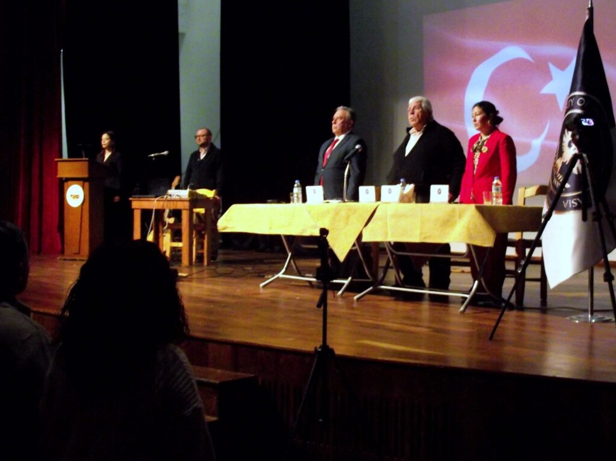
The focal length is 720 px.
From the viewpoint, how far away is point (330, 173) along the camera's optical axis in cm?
557

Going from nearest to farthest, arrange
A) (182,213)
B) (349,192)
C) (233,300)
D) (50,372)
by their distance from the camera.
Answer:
(50,372)
(233,300)
(349,192)
(182,213)

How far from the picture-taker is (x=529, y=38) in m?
7.48

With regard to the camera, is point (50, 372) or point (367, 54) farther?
point (367, 54)

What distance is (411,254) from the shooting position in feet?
14.5

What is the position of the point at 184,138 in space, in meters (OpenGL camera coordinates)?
(-1.71, 1.27, -9.96)

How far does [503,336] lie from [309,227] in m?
1.63

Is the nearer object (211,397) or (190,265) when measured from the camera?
(211,397)

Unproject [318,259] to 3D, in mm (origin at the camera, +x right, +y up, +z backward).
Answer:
(116, -329, -8107)

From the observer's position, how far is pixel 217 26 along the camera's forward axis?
9.59 metres

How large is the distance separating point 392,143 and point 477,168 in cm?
429

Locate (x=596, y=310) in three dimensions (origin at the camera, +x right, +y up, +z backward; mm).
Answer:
(1680, -467, -4172)

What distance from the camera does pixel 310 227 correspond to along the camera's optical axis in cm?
450

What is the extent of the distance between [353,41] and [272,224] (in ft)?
16.7

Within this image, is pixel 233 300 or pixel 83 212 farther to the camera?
pixel 83 212

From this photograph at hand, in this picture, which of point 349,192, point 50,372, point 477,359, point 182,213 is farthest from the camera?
point 182,213

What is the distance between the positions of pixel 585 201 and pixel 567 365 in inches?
44.8

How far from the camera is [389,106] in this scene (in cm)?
884

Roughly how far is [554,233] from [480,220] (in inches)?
14.7

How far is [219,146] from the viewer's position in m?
9.83

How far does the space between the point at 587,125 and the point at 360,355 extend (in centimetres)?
151

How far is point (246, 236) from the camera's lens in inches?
371

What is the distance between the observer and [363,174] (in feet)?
17.7
